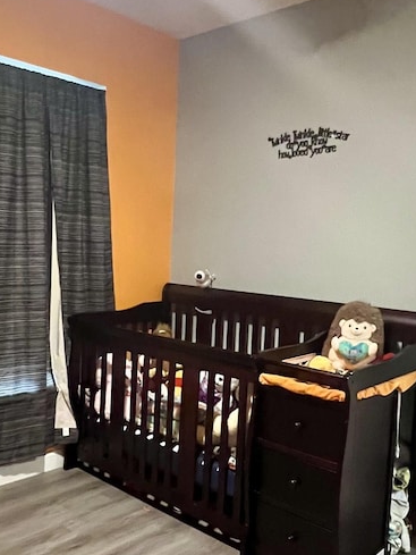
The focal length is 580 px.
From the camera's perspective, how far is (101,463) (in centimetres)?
300

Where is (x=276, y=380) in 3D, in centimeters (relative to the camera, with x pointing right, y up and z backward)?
(26, -39, -218)

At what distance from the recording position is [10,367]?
2890 mm

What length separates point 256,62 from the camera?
10.5 ft

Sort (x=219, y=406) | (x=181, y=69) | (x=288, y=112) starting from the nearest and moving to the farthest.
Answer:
1. (x=219, y=406)
2. (x=288, y=112)
3. (x=181, y=69)

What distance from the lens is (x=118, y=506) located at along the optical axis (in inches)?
108

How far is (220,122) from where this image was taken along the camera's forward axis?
3413mm

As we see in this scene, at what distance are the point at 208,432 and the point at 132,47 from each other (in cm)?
224

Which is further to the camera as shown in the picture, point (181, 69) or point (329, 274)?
point (181, 69)

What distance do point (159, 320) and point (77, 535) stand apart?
4.63 feet

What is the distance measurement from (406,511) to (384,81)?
1921mm

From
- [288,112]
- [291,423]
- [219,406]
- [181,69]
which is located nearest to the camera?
[291,423]

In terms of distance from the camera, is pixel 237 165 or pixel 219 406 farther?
pixel 237 165

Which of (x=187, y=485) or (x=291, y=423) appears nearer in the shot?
(x=291, y=423)

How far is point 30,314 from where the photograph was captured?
2.95 m

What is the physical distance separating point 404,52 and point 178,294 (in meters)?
1.81

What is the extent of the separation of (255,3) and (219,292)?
1.55 metres

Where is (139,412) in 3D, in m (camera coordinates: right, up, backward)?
(-0.34, -0.67, -2.85)

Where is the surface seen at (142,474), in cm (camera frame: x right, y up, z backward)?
(-32, -95, -278)

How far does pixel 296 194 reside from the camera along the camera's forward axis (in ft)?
9.97

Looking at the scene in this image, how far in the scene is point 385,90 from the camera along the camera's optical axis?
2.69 metres

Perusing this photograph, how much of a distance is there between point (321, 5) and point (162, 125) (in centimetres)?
117

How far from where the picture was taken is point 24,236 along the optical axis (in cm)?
291
